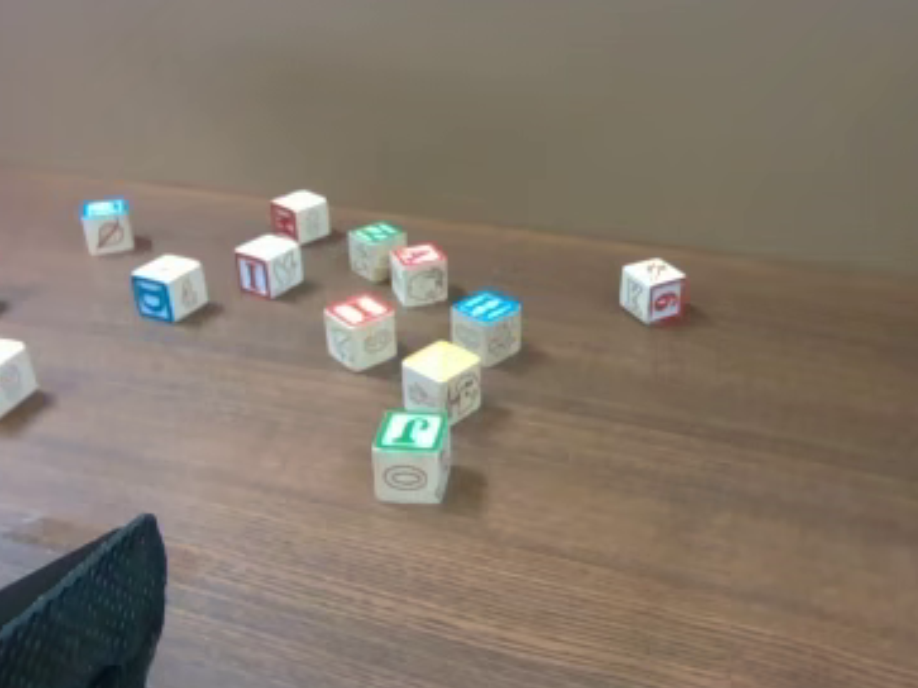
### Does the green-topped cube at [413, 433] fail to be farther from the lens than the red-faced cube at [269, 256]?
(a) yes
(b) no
(a)

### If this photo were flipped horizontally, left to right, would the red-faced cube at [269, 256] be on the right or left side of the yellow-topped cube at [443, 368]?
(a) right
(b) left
(a)

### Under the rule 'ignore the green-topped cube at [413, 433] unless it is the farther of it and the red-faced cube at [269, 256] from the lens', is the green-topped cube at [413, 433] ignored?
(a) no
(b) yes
(b)

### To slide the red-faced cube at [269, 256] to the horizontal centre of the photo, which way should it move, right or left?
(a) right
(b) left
(a)

